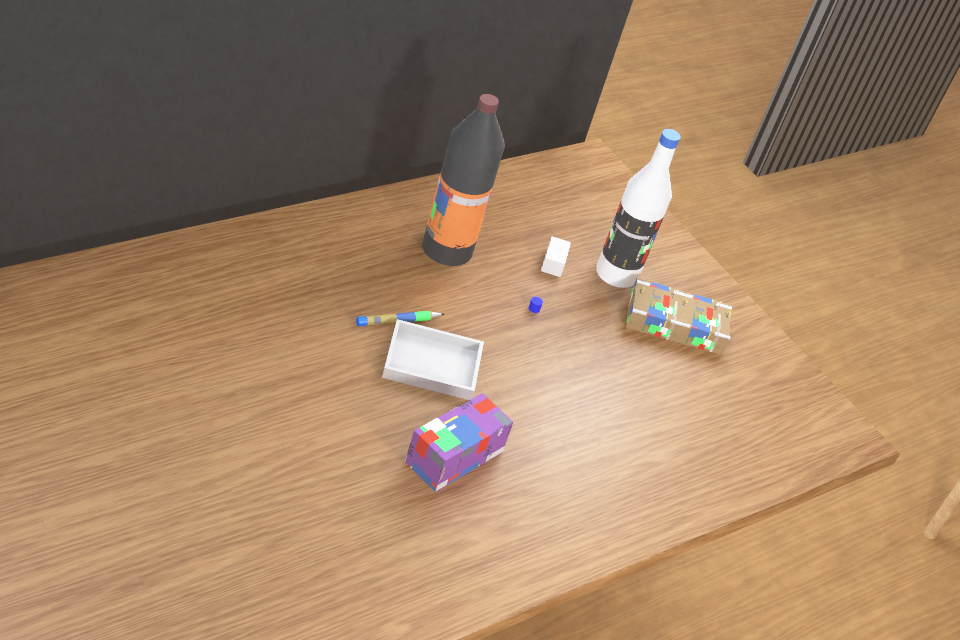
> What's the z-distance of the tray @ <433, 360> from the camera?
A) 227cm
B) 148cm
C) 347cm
A) 227cm
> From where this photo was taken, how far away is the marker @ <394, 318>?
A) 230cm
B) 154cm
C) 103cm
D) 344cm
A) 230cm
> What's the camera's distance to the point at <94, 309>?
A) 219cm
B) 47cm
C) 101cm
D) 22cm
A) 219cm
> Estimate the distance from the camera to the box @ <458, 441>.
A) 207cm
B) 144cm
A) 207cm
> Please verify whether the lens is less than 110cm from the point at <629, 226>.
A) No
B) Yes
A) No
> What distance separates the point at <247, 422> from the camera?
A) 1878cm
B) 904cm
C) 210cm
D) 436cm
C) 210cm
